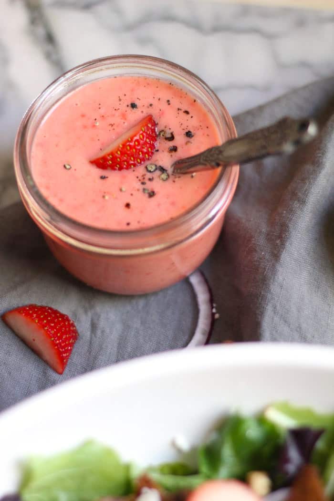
Q1. Give the depth of the metal spoon relative to the camera.
A1. 321 millimeters

Q2. How far apart, point to point, are the metal spoon located at (253, 146) and the strawberry slice on dressing located at (130, 147)?
A2. 60 millimeters

Q3. Can I get the width of the jar rim?
A3. 85 millimeters

Q4. How far back from the lens is the jar rim?
A4. 349 millimeters

